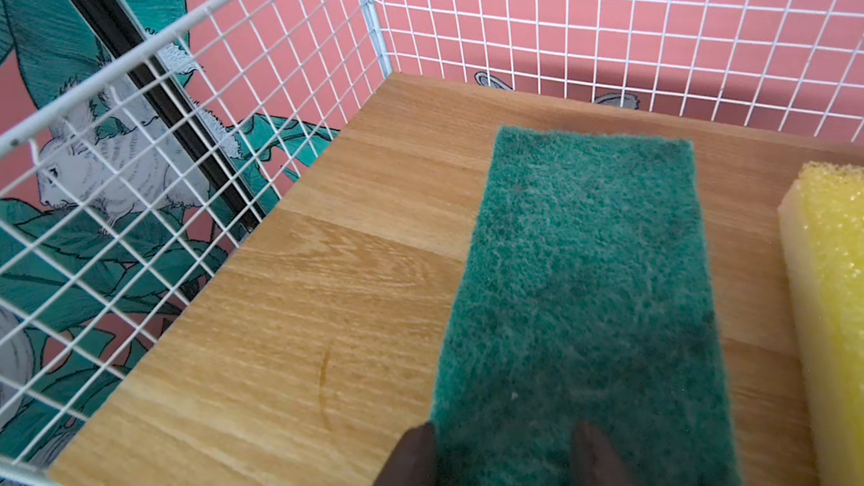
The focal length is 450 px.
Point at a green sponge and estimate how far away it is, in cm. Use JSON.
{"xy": [581, 328], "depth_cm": 10.9}
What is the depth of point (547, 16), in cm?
40.6
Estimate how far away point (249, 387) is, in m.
0.133
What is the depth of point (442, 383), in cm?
10.3
